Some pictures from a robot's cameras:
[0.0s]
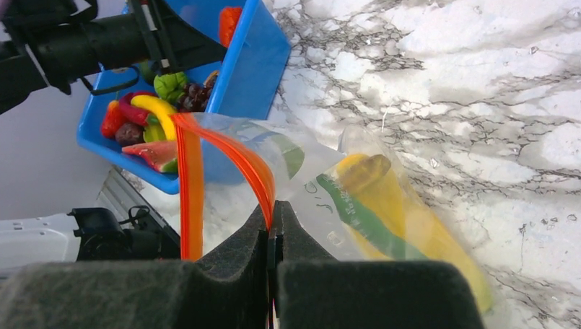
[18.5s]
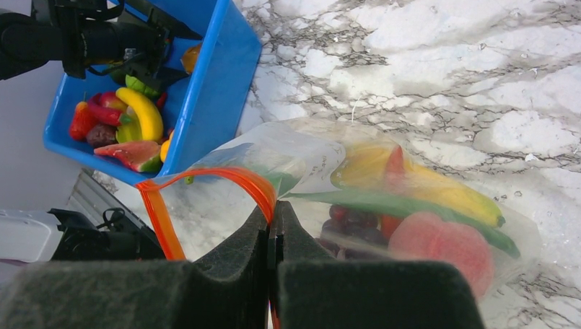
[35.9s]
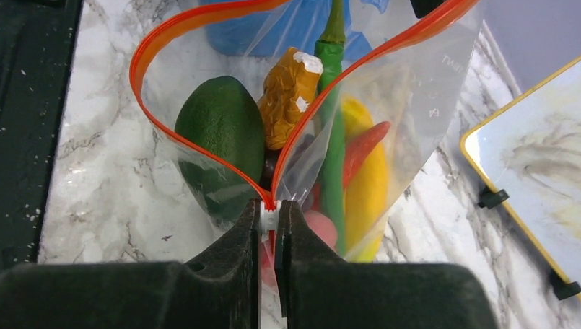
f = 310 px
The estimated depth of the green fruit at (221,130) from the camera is 0.182 m.
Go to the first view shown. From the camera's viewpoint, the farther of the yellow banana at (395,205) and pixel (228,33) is pixel (228,33).
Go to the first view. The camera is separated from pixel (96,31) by 0.338 m.
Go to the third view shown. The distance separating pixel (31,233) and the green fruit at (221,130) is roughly 0.188 m.
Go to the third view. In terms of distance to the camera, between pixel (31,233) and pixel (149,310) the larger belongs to pixel (31,233).
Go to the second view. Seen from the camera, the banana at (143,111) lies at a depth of 0.531 m.
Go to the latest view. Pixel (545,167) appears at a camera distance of 0.411 m.
